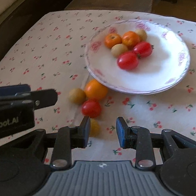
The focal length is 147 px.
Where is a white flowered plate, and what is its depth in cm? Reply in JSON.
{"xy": [156, 79], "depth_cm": 22.9}
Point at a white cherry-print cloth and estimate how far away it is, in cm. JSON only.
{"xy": [189, 116], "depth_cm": 19.3}
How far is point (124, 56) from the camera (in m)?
0.236
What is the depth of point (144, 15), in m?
0.337
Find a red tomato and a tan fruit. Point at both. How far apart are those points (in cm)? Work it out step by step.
Red tomato: pixel (91, 108), depth ≈ 20.5 cm
Tan fruit: pixel (77, 95), depth ≈ 21.8 cm
Offset in the image plane ≈ 2.8 cm
Depth offset = 21.8 - 20.5 = 1.3 cm
Total distance = √(offset in the image plane² + depth offset²) = √(2.8² + 1.3²) = 3.1 cm
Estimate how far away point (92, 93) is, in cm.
21.3
